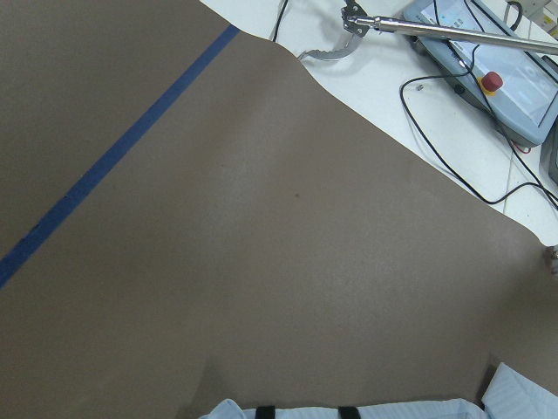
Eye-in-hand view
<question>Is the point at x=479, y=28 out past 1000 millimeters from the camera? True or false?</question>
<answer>False</answer>
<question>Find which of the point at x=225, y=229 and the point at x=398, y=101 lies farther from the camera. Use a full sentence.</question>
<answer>Of the point at x=225, y=229 and the point at x=398, y=101, the more remote from the camera is the point at x=398, y=101.</answer>
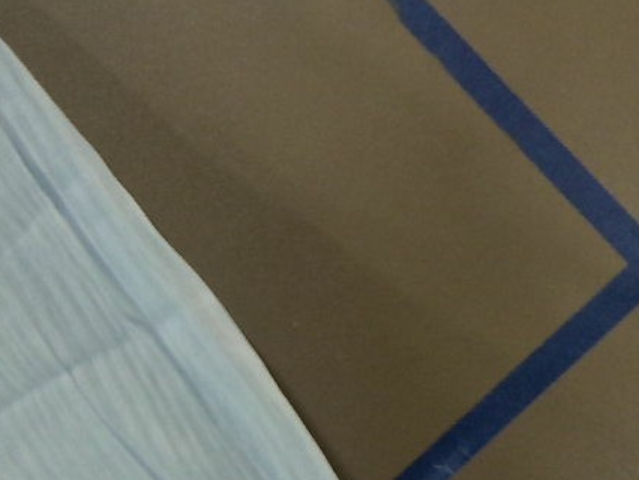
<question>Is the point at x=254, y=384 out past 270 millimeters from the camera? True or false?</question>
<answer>False</answer>
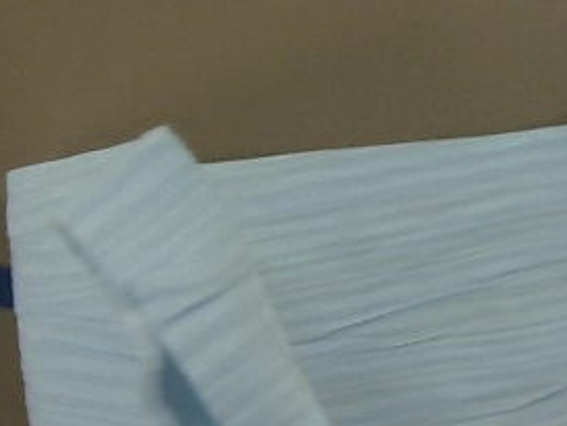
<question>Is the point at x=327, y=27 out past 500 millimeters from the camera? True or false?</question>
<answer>False</answer>
